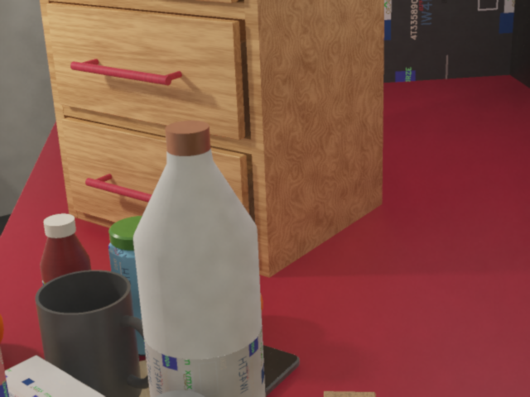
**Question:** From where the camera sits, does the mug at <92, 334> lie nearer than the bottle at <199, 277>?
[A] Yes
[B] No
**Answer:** B

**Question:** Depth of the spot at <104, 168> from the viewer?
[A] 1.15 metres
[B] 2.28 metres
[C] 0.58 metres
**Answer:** A

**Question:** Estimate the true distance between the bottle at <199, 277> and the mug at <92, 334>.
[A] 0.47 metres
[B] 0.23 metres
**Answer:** B

